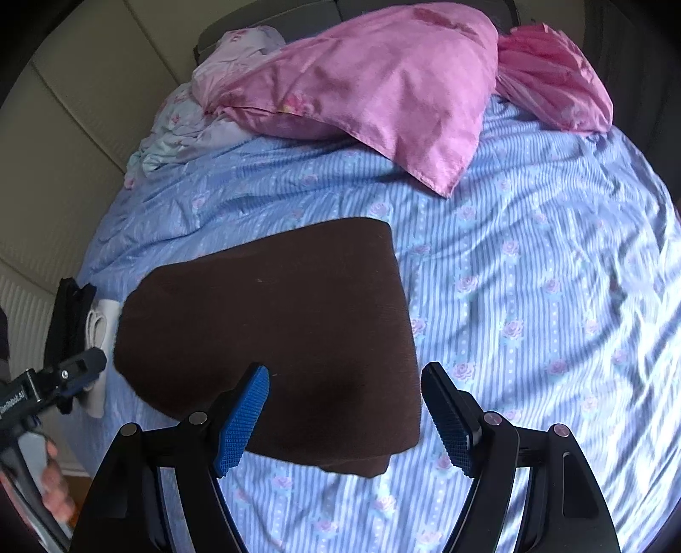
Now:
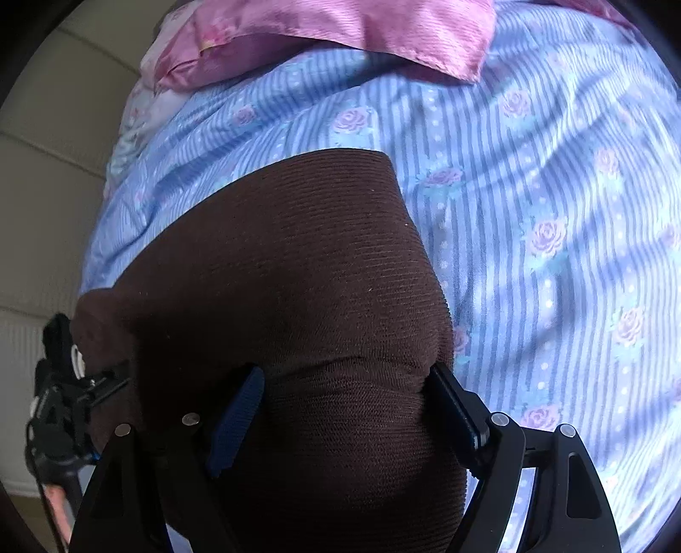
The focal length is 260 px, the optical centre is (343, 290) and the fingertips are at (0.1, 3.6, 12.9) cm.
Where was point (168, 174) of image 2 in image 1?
[238, 198]
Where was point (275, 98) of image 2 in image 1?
[334, 176]
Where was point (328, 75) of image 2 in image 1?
[369, 172]
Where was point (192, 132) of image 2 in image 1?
[265, 174]
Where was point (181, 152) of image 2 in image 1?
[255, 186]
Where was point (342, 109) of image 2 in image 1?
[375, 200]
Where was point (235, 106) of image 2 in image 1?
[305, 171]
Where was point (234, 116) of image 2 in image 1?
[303, 178]
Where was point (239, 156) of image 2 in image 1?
[304, 207]
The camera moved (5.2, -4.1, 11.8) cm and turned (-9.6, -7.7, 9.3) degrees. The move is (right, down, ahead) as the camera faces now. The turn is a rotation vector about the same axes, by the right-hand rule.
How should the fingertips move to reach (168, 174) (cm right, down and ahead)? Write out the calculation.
In image 1: (238, 198)
Lens distortion: too large to triangulate
Estimated depth ≈ 20.5 cm
Right of the camera ≈ -18.1 cm
Down from the camera ≈ -12.1 cm
Offset = (right, down, depth) - fingertips = (-18.1, -12.1, 20.5) - (0.1, 3.6, 12.9) = (-18.2, -15.7, 7.6) cm
Would closing now pinch that exact spot? no
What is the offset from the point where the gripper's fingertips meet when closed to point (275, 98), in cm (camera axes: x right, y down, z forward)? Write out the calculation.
In image 1: (334, 176)
Lens distortion: too large to triangulate
Estimated depth ≈ 15.3 cm
Right of the camera ≈ -5.1 cm
Down from the camera ≈ -14.6 cm
Offset = (right, down, depth) - fingertips = (-5.1, -14.6, 15.3) - (0.1, 3.6, 12.9) = (-5.2, -18.2, 2.4) cm
Would closing now pinch that exact spot? no
